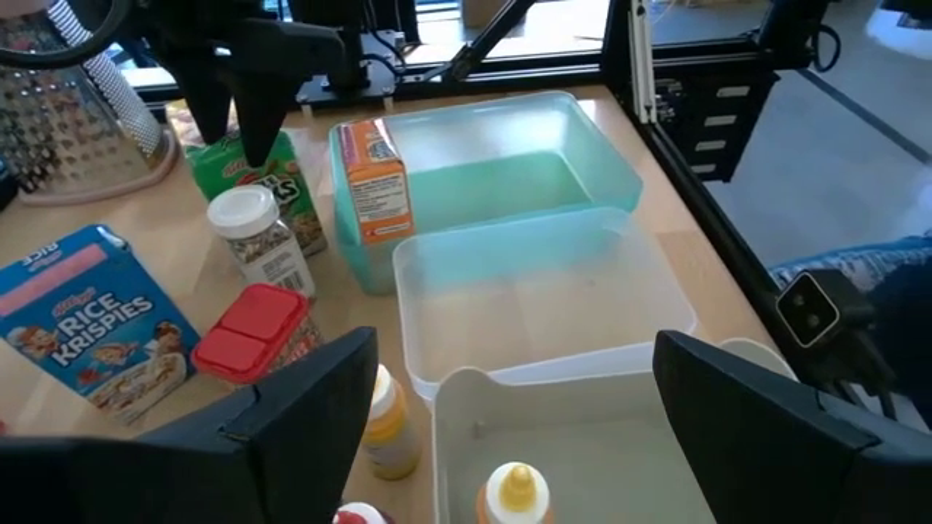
Tell me whether the yellow-capped bottle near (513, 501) needs to go down or up in the image to reach the red-lidded box near (264, 334).
up
Going by the photo, to move the white-capped spice jar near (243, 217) to where the yellow-capped bottle is, would you go right or left?
right
Compared with the red-lidded box near (264, 334), which side is the yellow-capped bottle on in the image, left or right?
right
camera-relative depth of the white-capped spice jar versus the yellow-capped bottle: farther or closer?
farther
Could you check whether the gripper is right or left of the orange carton near (376, 175) in this image?
right
Which way in the image, up or down, should the robot move the yellow-capped bottle to put it at the white-capped spice jar?
up
With respect to the yellow-capped bottle, where is the orange carton near (376, 175) in depth from the camera: farther or closer?
farther
Using the orange carton near (376, 175) as the origin, is the red-lidded box near (264, 334) up or down along the image's vertical axis?
down
